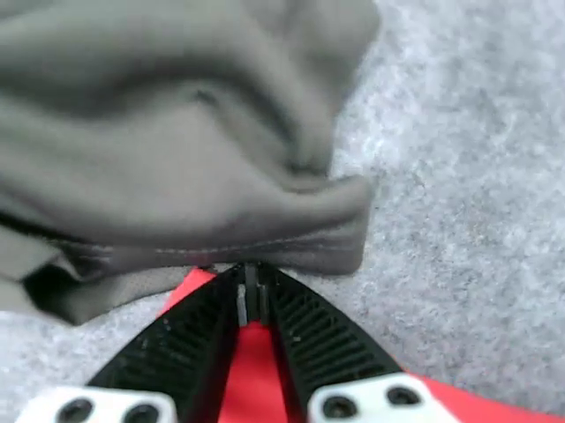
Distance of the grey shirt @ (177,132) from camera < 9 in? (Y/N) Y.
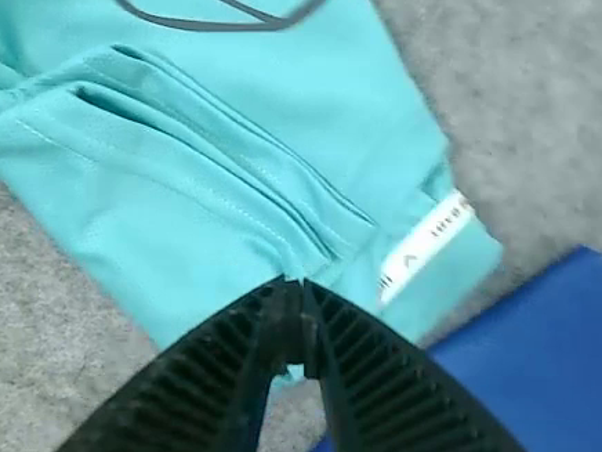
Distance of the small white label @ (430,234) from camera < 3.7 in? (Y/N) N.
